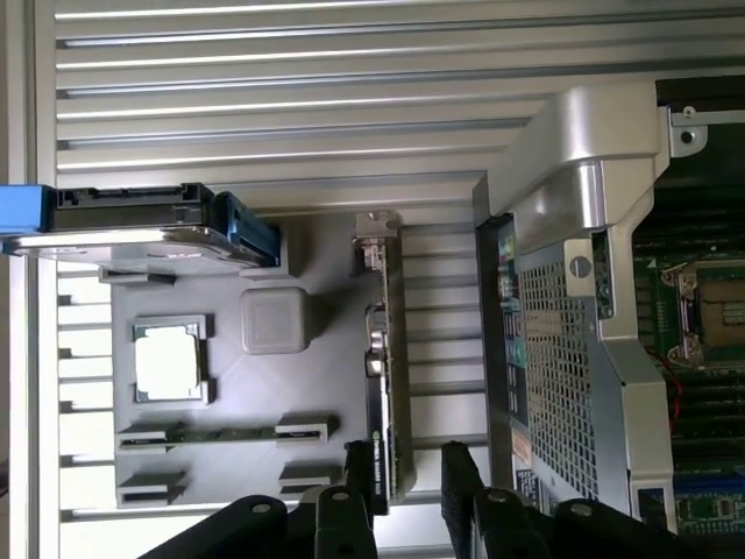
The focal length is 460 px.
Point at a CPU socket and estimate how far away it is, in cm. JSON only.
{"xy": [710, 288], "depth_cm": 32.4}
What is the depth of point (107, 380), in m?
0.34
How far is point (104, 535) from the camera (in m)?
0.34
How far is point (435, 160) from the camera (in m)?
0.35
